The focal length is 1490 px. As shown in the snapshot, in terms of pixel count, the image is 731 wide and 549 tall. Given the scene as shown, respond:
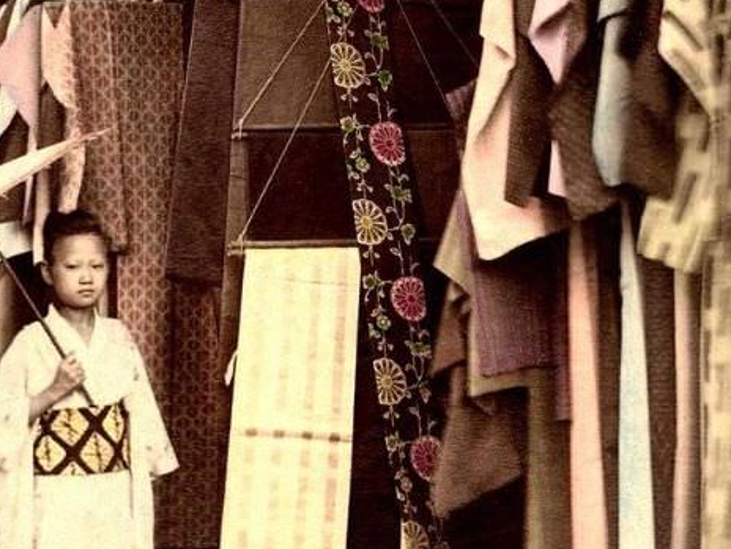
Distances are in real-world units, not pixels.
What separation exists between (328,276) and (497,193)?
0.54 meters

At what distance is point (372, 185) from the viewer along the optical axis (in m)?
4.44

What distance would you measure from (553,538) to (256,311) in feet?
3.38

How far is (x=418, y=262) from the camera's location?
450cm

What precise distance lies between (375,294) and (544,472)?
0.74 metres

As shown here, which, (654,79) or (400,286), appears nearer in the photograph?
(654,79)

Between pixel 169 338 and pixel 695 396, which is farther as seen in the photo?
pixel 169 338

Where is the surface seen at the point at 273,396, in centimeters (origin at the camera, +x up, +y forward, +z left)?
(-33, 405, 25)

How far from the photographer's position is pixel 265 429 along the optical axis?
4.04 metres

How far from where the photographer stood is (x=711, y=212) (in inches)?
145

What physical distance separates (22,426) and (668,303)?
5.60 feet

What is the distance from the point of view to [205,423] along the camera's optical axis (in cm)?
473

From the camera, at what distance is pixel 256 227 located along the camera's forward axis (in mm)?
4281

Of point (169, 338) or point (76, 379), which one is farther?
point (169, 338)

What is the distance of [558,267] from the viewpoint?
160 inches

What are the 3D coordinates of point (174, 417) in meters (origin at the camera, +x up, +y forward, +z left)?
(-0.45, 4.69, 0.60)

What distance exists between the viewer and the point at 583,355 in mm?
3944

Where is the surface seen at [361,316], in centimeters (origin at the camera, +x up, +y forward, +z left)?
(-12, 442, 1)

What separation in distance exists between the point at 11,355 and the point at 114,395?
0.94 feet

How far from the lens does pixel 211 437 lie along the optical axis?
4742 mm

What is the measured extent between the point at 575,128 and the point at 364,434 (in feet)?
4.02
